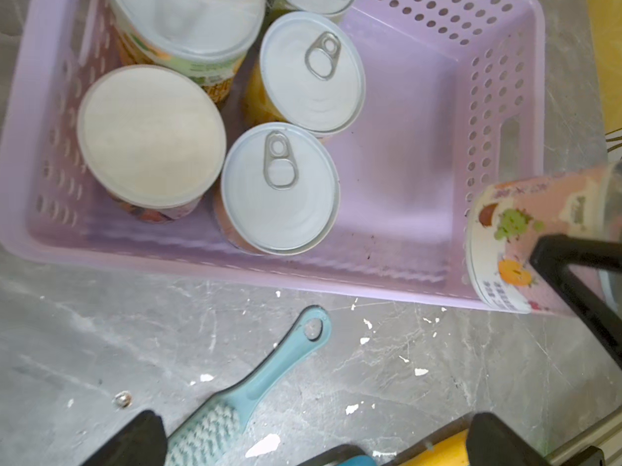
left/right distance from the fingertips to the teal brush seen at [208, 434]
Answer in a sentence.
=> The arm's lateral step to align the jaws with the teal brush seen at [208, 434] is 69 mm to the left.
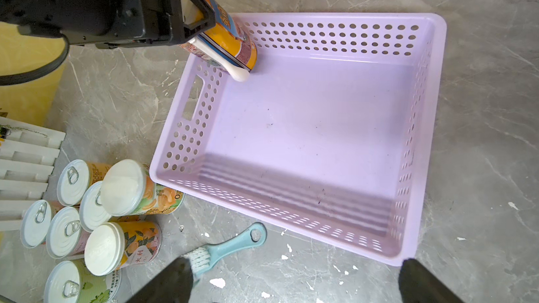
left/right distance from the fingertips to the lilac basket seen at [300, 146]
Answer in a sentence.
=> The arm's lateral step to align the jaws with the lilac basket seen at [300, 146] is 15 mm to the right.
